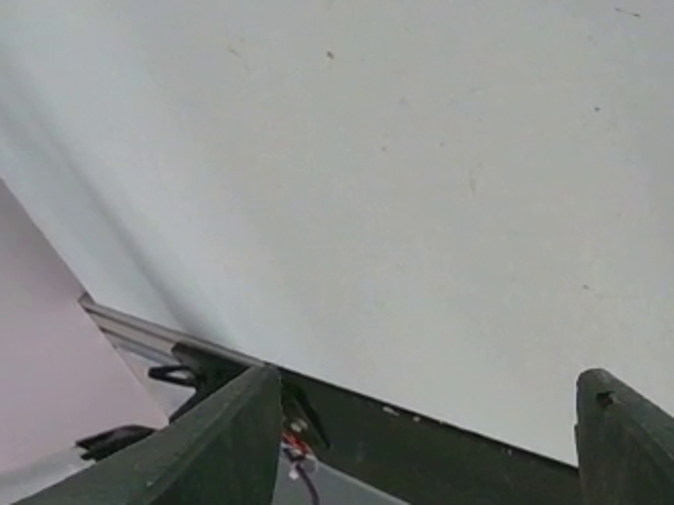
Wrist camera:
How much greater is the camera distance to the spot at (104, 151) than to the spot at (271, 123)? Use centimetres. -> 17.9 cm.
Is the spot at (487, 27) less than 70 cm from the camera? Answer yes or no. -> Yes.
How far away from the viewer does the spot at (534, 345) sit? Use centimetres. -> 37.2 cm.
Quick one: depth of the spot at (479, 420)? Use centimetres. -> 46.1 cm.
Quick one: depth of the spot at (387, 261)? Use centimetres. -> 41.7 cm.
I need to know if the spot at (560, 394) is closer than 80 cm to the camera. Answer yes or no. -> Yes.
